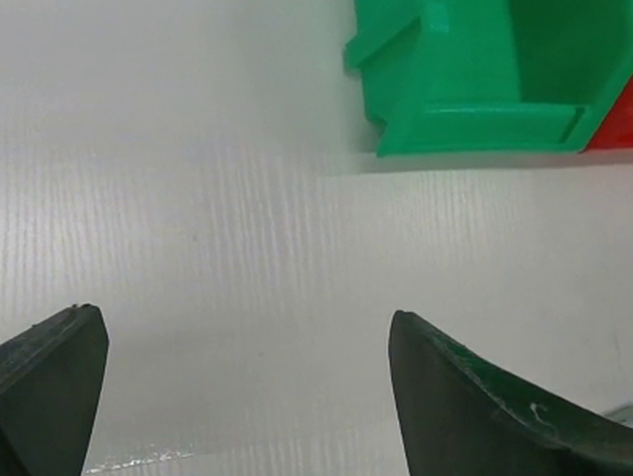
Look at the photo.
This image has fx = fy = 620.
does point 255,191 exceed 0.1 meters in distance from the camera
Yes
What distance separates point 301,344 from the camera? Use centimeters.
The depth is 29.9 centimeters.
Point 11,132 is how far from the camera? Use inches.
About 10.2 inches.
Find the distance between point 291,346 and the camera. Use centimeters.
29.8 centimeters from the camera.
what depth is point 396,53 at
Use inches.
Estimated at 10.9 inches.
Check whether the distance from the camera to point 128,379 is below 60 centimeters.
Yes
